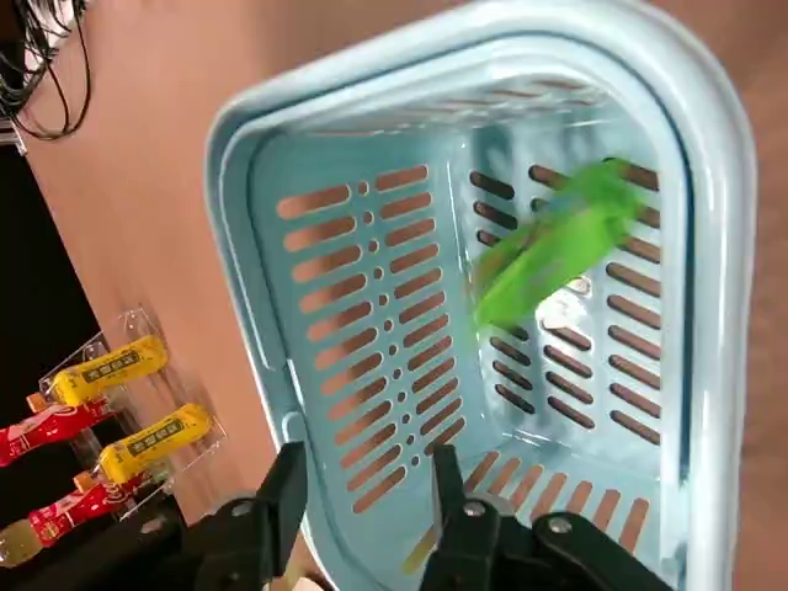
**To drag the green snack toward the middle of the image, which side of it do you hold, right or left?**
left

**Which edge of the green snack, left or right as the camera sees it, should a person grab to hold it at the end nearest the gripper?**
left

